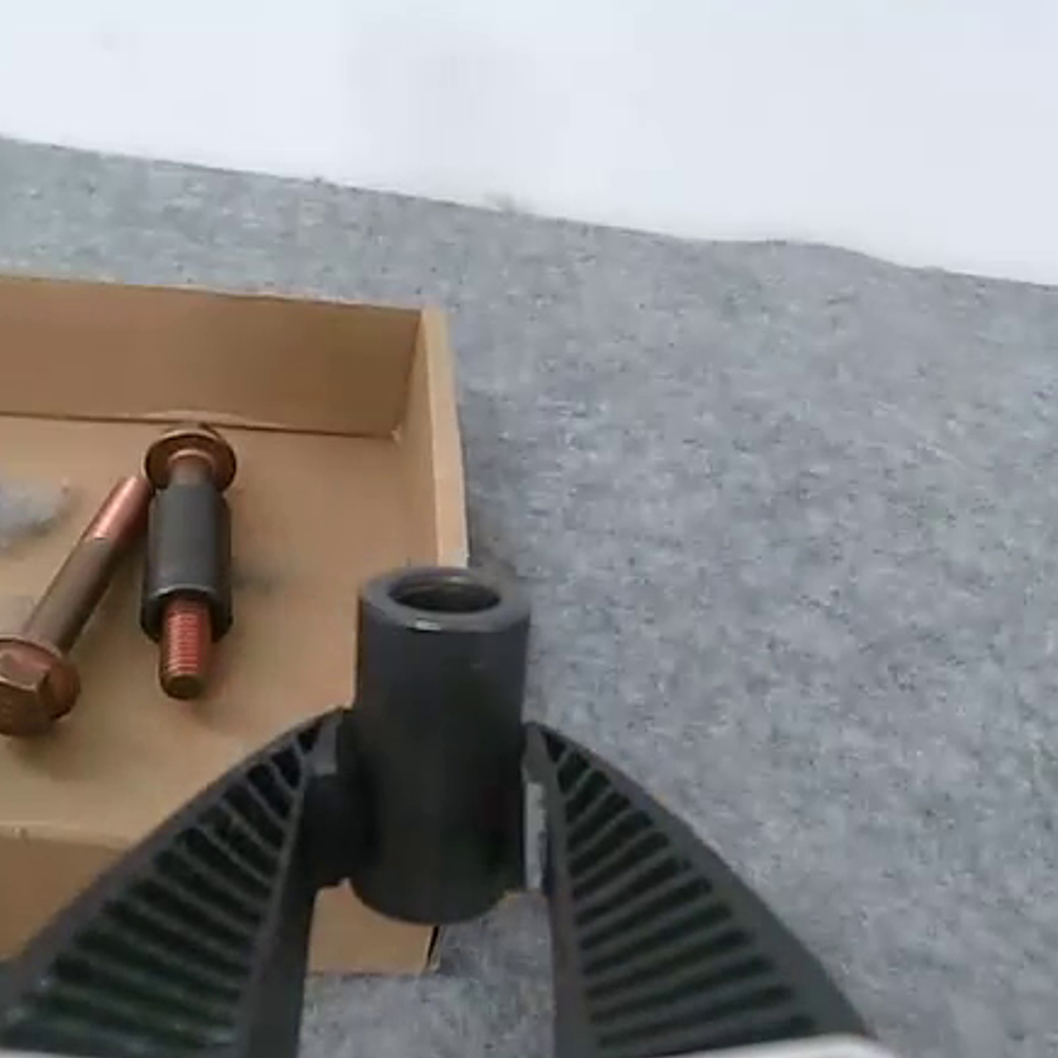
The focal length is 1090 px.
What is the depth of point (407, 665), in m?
0.11
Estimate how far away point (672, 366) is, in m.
0.41
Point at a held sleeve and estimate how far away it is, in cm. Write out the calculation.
Location: (436, 740)
Opposite edges: (435, 923), (438, 568)
Apparent span = sqrt((438 - 435)**2 + (923 - 568)**2) = 355 px
True span ~ 3.9 cm
Distance = focal length * true span / apparent span = 1090 * 3.9 / 355 = 12.0 cm
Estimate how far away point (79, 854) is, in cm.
18.0
